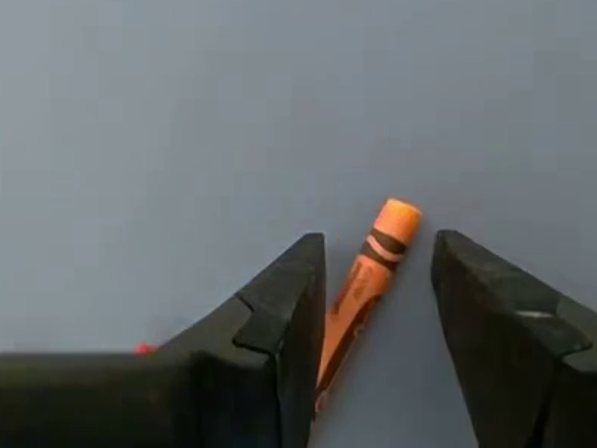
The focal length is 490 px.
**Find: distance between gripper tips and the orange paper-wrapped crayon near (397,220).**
0.3 in

